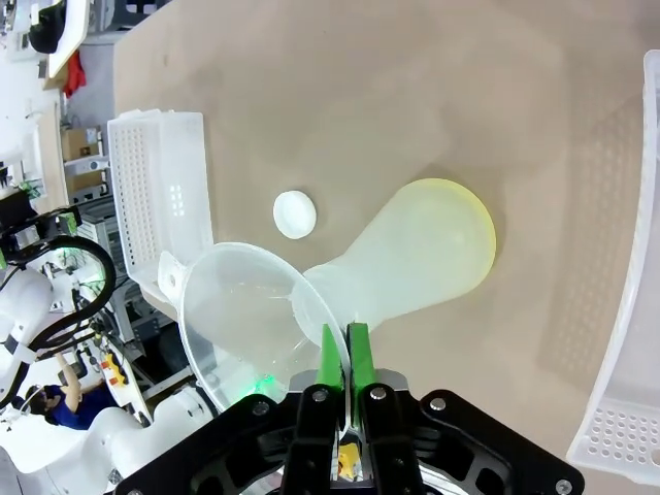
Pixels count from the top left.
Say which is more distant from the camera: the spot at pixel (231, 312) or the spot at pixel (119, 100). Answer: the spot at pixel (119, 100)
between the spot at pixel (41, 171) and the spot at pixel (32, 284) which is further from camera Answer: the spot at pixel (41, 171)
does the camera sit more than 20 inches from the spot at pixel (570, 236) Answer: no
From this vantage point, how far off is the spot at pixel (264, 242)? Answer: 18.3 inches
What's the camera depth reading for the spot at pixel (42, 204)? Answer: 60.0 inches
